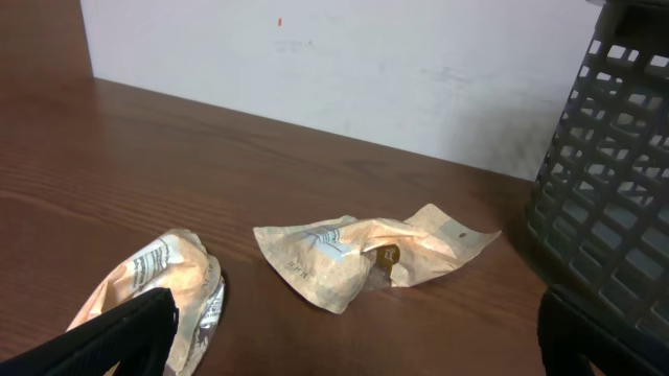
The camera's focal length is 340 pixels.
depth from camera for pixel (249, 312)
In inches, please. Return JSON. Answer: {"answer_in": 11.0}
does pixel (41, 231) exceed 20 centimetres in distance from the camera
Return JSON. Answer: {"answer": true}
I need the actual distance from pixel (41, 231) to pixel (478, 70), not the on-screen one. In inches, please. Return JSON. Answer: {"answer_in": 23.2}
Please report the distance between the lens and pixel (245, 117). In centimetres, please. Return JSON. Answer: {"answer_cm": 61.4}
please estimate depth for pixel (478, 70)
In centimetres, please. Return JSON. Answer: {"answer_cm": 53.3}
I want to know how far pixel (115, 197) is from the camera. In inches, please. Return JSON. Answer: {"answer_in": 14.5}
